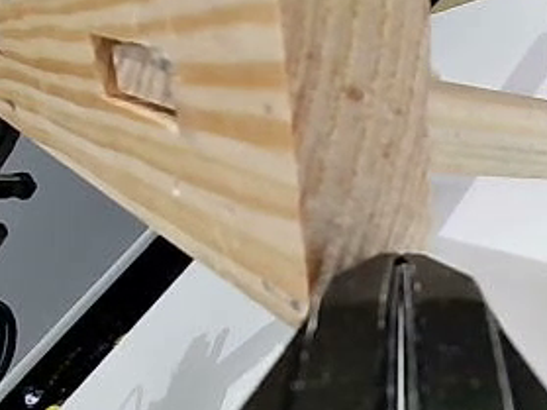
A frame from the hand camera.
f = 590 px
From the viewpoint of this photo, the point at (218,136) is 10.8 cm away.
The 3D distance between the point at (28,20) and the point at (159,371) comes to 39.0 cm.
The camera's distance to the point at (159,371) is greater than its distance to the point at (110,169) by 35.7 cm.
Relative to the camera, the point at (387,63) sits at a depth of 9.5 cm.
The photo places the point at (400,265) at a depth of 9.2 cm.
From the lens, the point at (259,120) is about 9.6 cm away.
